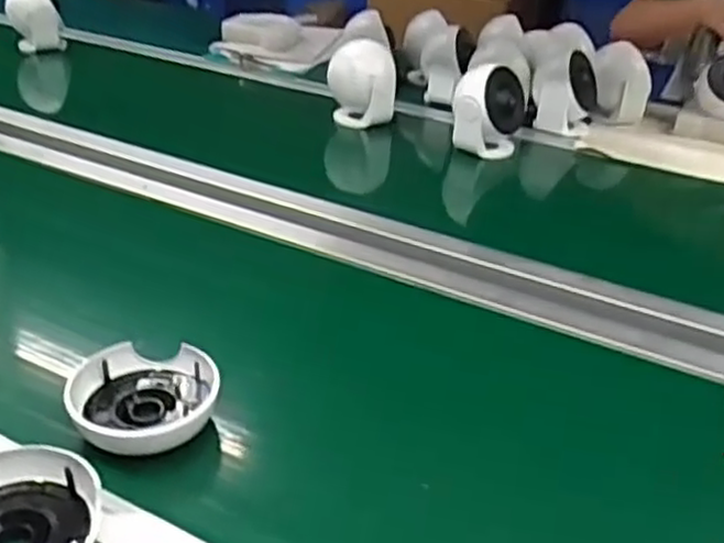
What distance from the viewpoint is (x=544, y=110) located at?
4.086 ft

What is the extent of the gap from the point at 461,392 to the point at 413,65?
0.742 m

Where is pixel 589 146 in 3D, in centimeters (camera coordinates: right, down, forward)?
(36.8, -20.2, 124.0)

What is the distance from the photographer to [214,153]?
5.275 ft

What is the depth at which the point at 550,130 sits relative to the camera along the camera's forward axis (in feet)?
4.130

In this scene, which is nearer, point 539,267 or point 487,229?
point 539,267

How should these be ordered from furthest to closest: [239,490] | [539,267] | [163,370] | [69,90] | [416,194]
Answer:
[69,90], [416,194], [239,490], [539,267], [163,370]

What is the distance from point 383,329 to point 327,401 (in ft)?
0.407

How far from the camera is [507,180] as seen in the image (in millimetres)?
1345

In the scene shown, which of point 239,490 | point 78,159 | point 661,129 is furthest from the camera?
point 661,129

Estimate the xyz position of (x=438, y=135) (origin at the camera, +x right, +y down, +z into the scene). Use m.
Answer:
(0.137, -0.243, 1.370)

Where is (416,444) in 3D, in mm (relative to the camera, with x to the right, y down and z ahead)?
(69, 218, 962)

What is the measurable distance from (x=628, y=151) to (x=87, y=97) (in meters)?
1.084

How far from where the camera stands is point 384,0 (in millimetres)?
2519

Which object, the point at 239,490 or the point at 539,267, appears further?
the point at 239,490

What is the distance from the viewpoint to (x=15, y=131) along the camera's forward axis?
118.9 cm

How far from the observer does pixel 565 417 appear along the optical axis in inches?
35.72

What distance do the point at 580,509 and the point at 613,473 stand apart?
0.060 m

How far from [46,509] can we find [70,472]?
0.030 metres

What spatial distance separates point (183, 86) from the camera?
1571 millimetres

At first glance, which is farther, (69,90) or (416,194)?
(69,90)

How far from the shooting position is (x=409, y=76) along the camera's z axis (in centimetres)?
149.9

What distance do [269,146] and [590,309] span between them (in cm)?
92.2
